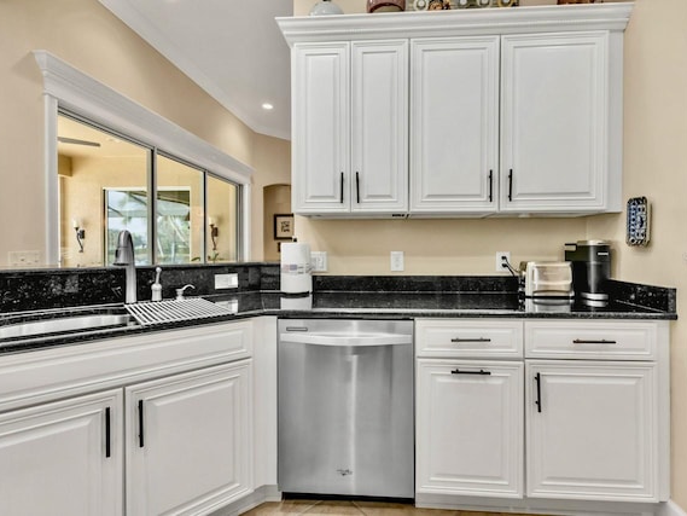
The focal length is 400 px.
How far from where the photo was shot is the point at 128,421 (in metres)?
1.44

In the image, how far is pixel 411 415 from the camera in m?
1.80

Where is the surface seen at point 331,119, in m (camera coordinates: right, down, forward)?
(-0.06, -0.73, 2.13)

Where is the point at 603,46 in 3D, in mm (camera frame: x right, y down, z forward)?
(1295, -1054, 1984)

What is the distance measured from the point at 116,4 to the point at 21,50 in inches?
34.6

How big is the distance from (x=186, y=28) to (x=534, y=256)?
2887 millimetres

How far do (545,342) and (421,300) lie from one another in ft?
2.03

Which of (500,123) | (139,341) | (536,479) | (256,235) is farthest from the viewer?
(256,235)

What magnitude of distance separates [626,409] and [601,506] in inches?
18.3

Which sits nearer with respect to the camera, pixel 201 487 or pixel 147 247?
pixel 201 487

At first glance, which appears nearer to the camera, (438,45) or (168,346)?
(168,346)

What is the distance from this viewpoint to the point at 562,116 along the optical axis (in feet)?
6.59

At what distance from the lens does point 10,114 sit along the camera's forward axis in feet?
6.83

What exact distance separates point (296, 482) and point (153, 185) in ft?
7.49

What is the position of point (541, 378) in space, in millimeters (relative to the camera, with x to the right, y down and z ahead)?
(856, 521, 1727)

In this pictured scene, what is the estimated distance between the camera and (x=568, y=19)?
6.49ft

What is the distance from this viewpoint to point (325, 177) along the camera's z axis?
214 centimetres

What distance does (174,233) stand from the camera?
3099 mm

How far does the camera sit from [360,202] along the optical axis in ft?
7.00

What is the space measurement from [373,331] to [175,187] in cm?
225

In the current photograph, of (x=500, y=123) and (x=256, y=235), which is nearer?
(x=500, y=123)

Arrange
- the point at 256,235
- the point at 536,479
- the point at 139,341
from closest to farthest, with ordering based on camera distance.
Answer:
the point at 139,341 → the point at 536,479 → the point at 256,235

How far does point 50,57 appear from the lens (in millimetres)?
2201
